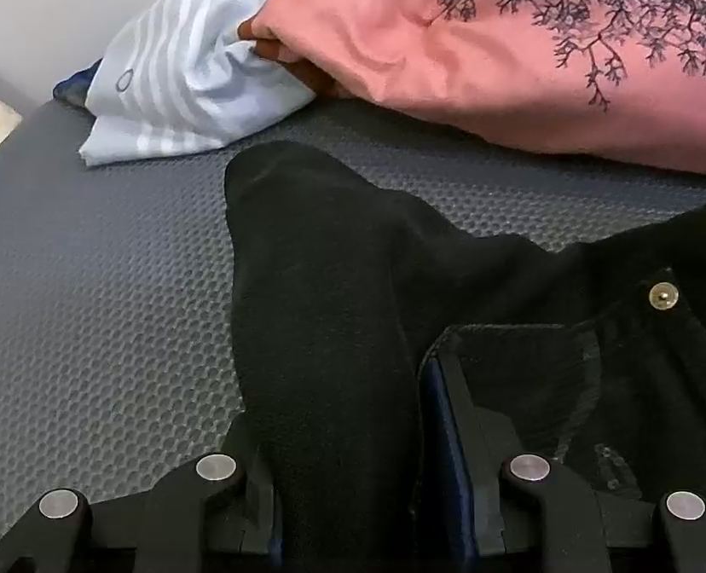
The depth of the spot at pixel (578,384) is 14.7 cm.
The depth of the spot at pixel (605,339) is 15.3 cm.
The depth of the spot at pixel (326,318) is 10.6 cm.
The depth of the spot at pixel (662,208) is 23.6 cm.
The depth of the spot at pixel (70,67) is 40.2 cm.
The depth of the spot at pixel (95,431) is 17.9 cm.
